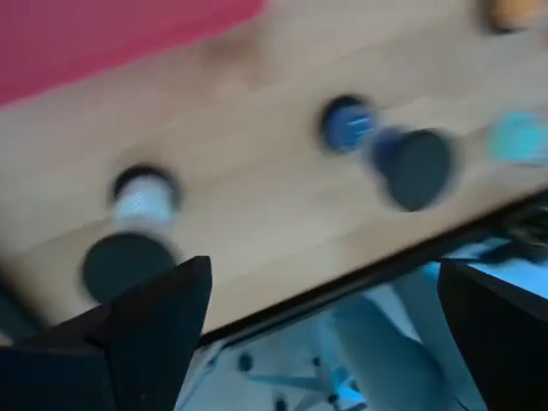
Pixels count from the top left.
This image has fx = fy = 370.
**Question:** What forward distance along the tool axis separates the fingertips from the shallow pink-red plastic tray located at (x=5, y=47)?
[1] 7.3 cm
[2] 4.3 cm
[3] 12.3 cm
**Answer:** 3

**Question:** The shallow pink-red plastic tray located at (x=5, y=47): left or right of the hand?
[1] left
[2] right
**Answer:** 1

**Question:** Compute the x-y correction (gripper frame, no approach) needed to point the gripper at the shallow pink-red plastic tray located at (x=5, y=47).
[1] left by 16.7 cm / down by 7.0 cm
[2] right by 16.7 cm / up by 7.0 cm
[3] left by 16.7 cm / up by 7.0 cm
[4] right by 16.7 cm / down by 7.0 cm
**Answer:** 3

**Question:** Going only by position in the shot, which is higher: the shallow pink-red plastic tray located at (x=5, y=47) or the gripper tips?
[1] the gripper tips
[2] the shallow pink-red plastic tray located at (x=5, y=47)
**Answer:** 2

